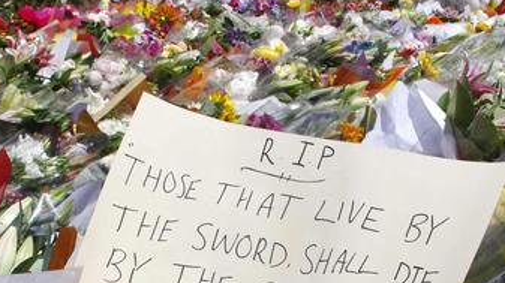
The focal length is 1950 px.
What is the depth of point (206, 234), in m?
2.223
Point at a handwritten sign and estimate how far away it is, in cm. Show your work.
Pixel: (274, 259)
Edges: (80, 256), (469, 259)
Size in the image = √((469 - 80)² + (259 - 256)²) = 389 px
Real size ≈ 43.8 cm
Distance from the camera = focal length · real size / size in the image = 1950 · 43.8 / 389 = 219.6 cm
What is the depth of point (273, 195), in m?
2.208
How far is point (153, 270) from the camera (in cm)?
222.6
